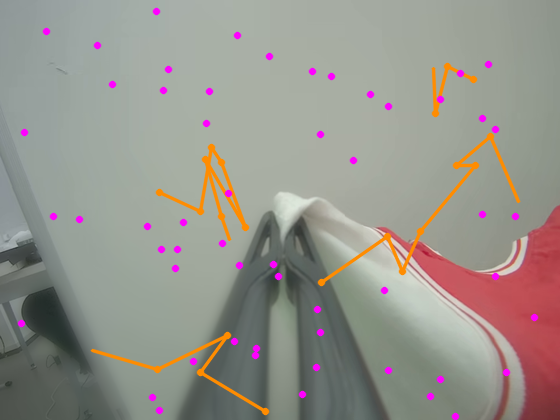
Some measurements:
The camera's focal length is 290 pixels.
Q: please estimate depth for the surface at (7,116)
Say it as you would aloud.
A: Forty-two centimetres.
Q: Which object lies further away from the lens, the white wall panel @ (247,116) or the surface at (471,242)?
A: The surface at (471,242).
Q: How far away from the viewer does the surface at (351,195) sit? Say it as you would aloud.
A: Fifty-four centimetres.
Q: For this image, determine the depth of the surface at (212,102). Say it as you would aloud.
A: Forty-six centimetres.
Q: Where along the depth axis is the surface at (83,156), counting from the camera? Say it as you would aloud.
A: Forty-four centimetres.
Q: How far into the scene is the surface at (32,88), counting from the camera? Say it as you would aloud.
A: Forty-one centimetres.
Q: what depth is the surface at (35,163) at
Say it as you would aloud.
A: Forty-three centimetres.
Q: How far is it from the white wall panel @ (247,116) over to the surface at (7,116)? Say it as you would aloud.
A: Thirty-eight centimetres.
